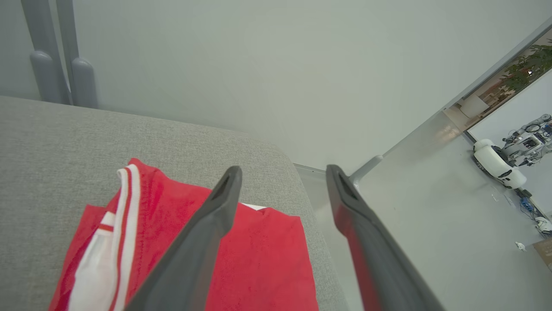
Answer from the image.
what is distance of the garment at <258, 255> to the camera
(Unit: centimetres) Tell me briefly.
Depth: 19.3 cm.

How far into the scene is pixel <246, 77>, counting from the camera (centimetres)? Tell me briefly.
Around 56.1 cm.

